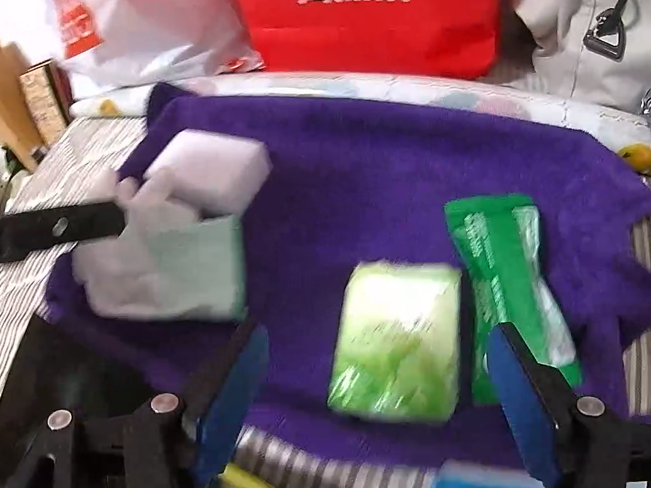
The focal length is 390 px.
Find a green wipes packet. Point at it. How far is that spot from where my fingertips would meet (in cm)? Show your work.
Where the fingertips would meet: pixel (381, 333), depth ≈ 12.9 cm
Green wipes packet: pixel (395, 368), depth ≈ 16.2 cm
Forward = object depth - fingertip depth = 16.2 - 12.9 = 3.3 cm
Right of the fingertips ≈ 0.7 cm
Down from the fingertips ≈ 2.6 cm
Total distance = √(forward² + right² + down²) = √(3.3² + 0.7² + 2.6²) = 4.3 cm
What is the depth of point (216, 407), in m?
0.072
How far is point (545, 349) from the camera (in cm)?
17.0
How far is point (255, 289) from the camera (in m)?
0.219
